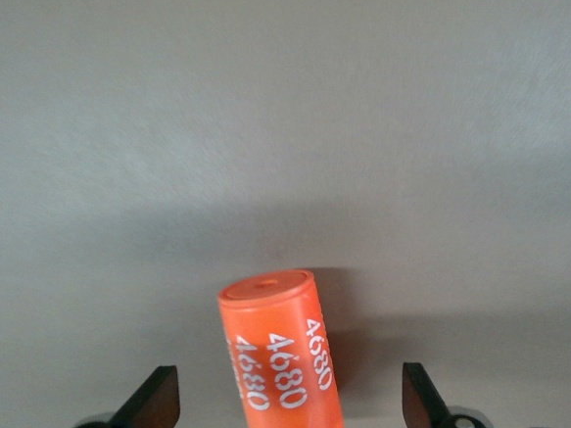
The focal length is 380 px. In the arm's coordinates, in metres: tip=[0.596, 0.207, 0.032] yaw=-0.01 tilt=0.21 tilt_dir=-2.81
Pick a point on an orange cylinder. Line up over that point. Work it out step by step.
Orange cylinder: pixel (270, 312)
Spot straight below the gripper: (293, 371)
Error right in the picture ≈ -0.009 m
Error up in the picture ≈ 0.026 m
Picture right, in the arm's axes = (cos(yaw), sin(yaw)) = (cos(-0.01), sin(-0.01)) = (1.000, -0.010)
Picture up, in the arm's axes = (-sin(yaw), cos(yaw)) = (0.010, 1.000)
Move = error right * picture right + error up * picture up = -0.009 * (1.000, -0.010) + 0.026 * (0.010, 1.000) = (-0.009, 0.026) m
Goal = tip + move = (0.596, 0.207) + (-0.009, 0.026) = (0.587, 0.233) m
Distance to move = sqrt((-0.009)^2 + 0.026^2) = 0.028 m
Already lined up (within 0.02 m)? 0.028 >= 0.02, so no
